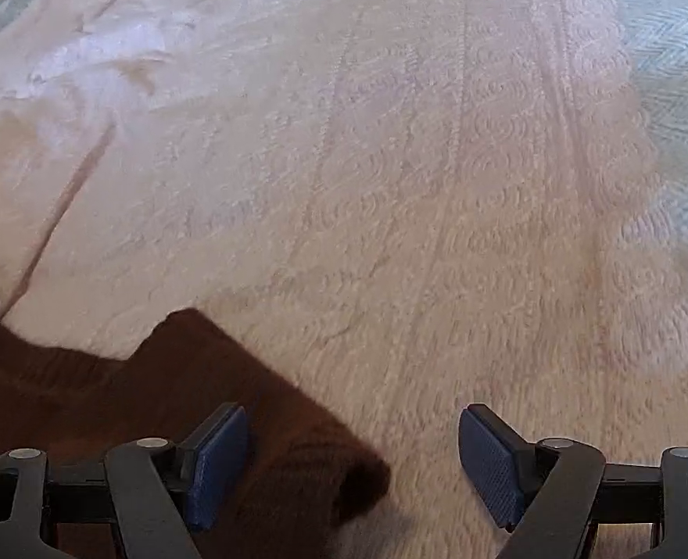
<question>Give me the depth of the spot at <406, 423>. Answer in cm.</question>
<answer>18.4cm</answer>
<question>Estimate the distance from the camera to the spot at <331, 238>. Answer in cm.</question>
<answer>25.3cm</answer>
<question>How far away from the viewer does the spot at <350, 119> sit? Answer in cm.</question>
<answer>30.6cm</answer>
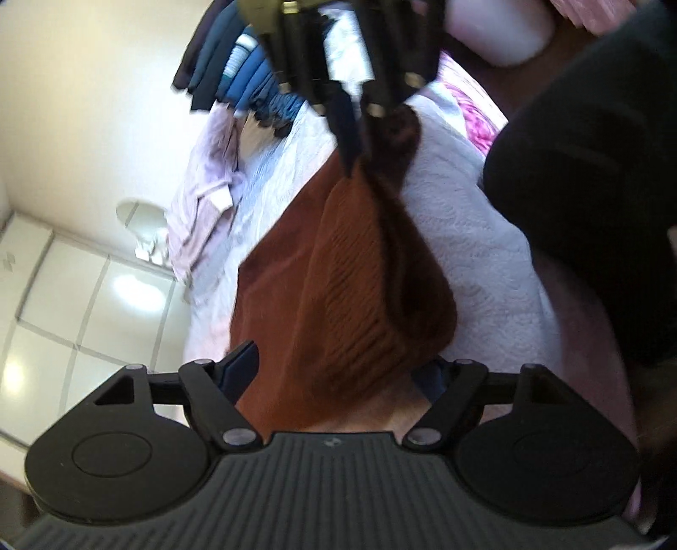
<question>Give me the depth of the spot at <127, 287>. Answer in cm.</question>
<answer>204.5cm</answer>
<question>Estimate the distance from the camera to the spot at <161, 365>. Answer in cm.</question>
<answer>196.5cm</answer>
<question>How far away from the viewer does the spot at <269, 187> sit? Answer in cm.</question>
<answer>58.5cm</answer>
